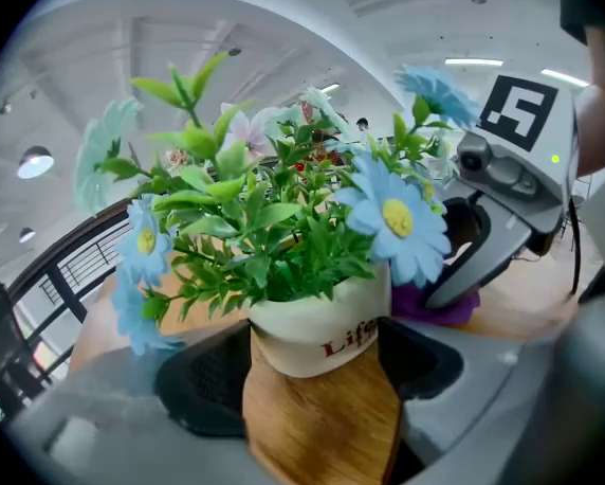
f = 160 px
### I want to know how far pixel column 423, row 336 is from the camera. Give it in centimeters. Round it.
6

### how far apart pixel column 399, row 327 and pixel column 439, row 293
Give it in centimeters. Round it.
5

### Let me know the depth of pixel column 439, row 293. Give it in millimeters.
95

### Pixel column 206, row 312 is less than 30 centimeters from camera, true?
yes

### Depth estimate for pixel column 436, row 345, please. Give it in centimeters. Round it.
5

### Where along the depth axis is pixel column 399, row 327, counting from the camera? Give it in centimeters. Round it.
8

